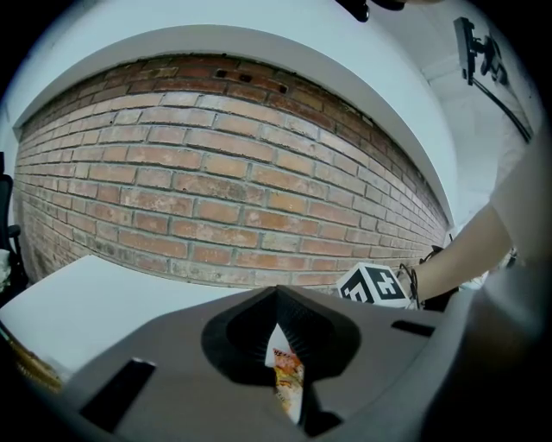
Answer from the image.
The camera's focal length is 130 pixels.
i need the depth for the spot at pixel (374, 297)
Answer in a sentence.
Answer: The range from the camera to the spot at pixel (374, 297) is 11.5 cm.
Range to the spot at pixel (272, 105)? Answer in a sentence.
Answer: From the lens, the spot at pixel (272, 105) is about 30.6 cm away.
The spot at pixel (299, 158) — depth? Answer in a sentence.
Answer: The distance between the lens and the spot at pixel (299, 158) is 35.4 cm.
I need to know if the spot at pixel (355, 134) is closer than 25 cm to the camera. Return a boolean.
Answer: false
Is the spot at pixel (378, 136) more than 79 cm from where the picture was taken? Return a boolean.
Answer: false
